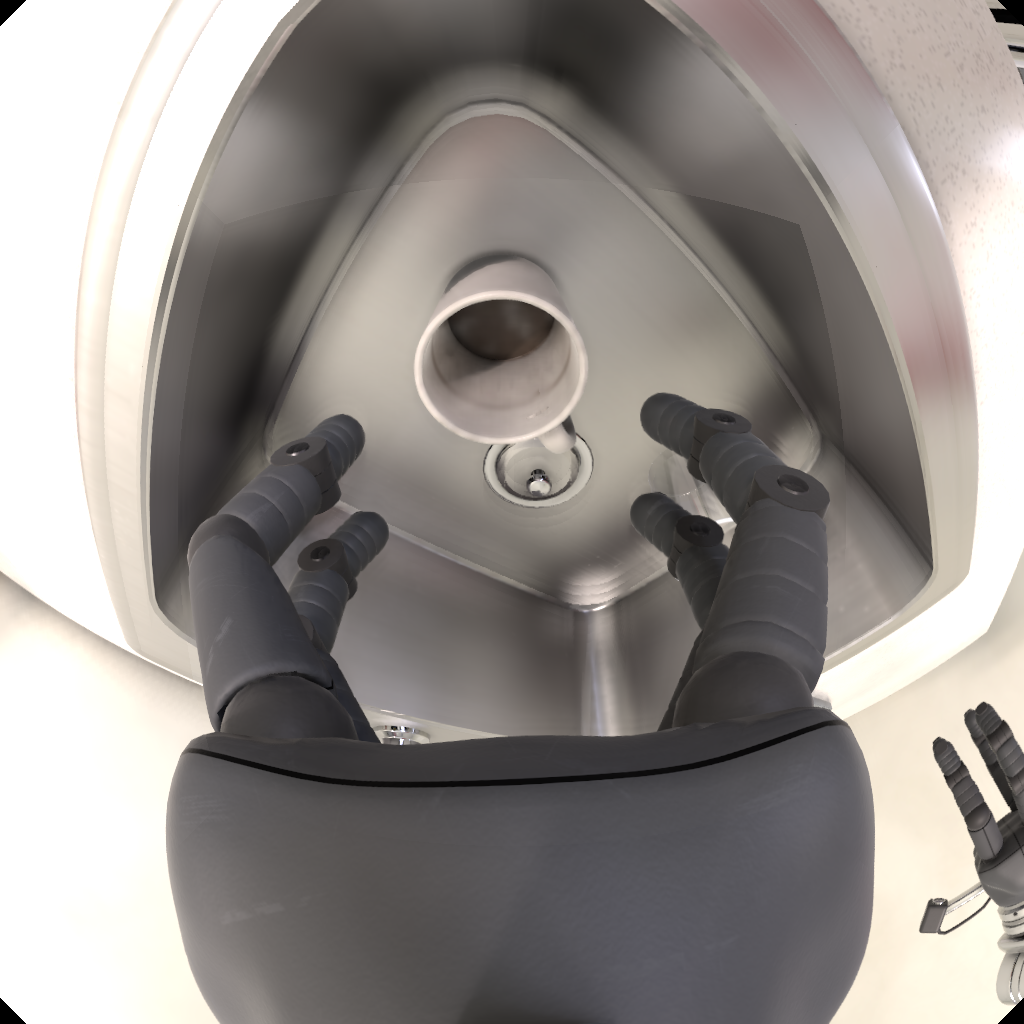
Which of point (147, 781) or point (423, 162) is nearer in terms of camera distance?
point (423, 162)

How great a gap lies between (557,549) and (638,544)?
0.277 ft

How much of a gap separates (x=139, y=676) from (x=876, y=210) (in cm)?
52.9

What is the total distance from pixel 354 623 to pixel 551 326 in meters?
0.27

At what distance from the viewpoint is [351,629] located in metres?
0.32

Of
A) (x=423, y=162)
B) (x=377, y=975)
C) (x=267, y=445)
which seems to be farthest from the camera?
(x=267, y=445)

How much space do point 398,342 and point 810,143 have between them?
0.849ft

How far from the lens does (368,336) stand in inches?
10.26

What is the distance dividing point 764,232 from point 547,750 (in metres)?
0.17

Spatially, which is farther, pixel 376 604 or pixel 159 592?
pixel 376 604

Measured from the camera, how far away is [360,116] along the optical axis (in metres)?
0.10

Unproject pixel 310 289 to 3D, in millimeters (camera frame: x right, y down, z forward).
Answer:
(-115, -127, 201)

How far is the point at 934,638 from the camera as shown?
0.31 metres

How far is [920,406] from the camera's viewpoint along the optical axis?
103 millimetres

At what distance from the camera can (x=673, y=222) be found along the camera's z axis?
0.644 feet

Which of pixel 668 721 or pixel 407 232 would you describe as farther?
pixel 407 232

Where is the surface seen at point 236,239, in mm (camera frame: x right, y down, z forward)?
(-85, -84, 92)

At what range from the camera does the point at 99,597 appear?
0.20 meters

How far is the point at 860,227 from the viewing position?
6.6cm

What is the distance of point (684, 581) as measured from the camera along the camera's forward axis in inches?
4.60

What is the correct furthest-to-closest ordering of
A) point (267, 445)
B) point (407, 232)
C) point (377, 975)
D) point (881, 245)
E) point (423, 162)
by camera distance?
point (267, 445) → point (407, 232) → point (423, 162) → point (881, 245) → point (377, 975)

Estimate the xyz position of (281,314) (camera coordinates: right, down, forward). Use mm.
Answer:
(-120, -103, 182)

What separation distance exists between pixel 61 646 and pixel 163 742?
0.13 m
